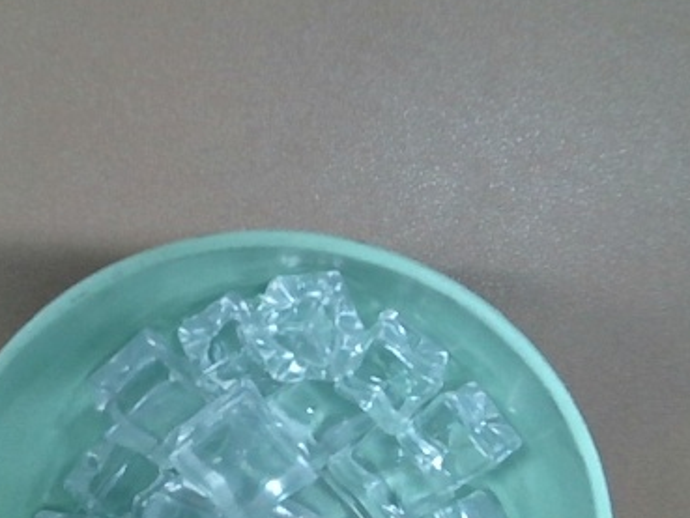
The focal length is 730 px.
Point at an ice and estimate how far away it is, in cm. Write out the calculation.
Location: (397, 374)
Edges: (364, 409), (421, 337)
Size in the image = sqrt((421 - 364)^2 + (409 - 337)^2) = 92 px
True size: about 2.1 cm
Depth = focal length * true size / size in the image = 730 * 2.1 / 92 = 16.7 cm
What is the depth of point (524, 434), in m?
0.150
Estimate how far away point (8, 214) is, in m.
0.181
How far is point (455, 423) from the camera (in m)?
0.159
